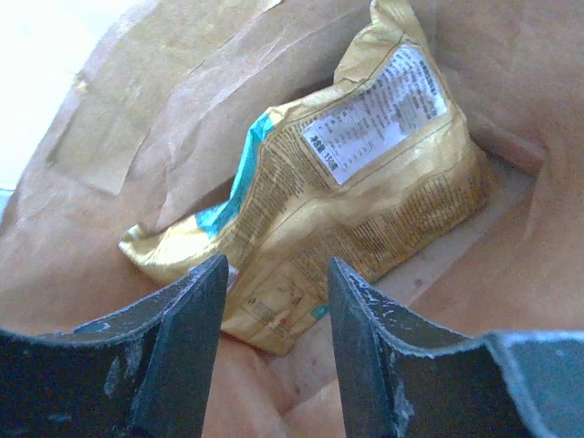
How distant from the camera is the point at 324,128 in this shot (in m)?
0.230

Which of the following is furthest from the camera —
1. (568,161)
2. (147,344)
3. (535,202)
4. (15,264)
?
(535,202)

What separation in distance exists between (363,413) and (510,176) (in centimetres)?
31.9

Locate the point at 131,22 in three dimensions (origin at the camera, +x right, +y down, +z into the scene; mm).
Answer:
(-82, -103, 182)

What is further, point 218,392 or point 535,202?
point 535,202

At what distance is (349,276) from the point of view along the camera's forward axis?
0.126m

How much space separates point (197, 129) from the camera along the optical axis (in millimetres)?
227

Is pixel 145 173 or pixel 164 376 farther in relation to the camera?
pixel 145 173

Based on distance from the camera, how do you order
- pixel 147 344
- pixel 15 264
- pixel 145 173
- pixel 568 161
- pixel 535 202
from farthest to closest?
1. pixel 535 202
2. pixel 568 161
3. pixel 145 173
4. pixel 15 264
5. pixel 147 344

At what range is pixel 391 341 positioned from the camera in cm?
7.0

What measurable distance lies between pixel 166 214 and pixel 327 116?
123 millimetres

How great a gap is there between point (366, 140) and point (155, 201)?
0.480ft

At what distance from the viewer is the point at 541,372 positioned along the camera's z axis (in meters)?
0.034

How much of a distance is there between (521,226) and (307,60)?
0.700 ft

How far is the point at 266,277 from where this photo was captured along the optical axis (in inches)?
12.29

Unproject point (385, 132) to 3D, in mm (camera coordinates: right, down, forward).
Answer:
(65, -61, 246)

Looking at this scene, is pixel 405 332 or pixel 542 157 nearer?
pixel 405 332

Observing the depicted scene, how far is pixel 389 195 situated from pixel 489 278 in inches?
3.98

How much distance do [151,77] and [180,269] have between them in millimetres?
114

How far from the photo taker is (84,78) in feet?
0.577

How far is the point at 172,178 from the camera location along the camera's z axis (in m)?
0.230

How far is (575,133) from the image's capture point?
230mm

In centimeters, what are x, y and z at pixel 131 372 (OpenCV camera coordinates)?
(-3.0, 2.8, 6.6)
